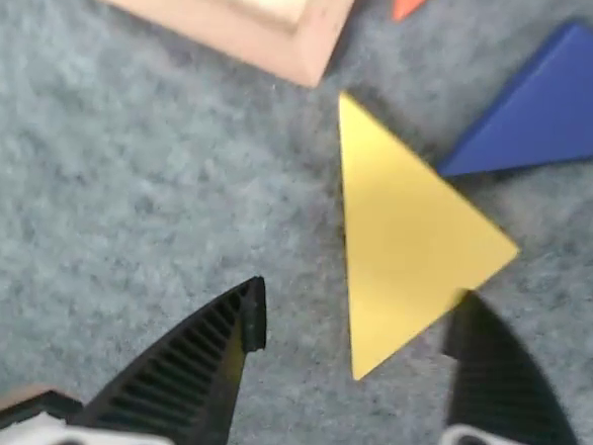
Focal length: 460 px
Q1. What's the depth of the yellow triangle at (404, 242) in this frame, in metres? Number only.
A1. 0.131

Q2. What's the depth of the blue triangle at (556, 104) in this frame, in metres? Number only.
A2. 0.120

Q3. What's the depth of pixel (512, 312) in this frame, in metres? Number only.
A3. 0.157

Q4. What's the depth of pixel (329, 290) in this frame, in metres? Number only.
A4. 0.154

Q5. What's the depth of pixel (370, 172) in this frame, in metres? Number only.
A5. 0.122

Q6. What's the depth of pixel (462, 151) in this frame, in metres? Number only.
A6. 0.126

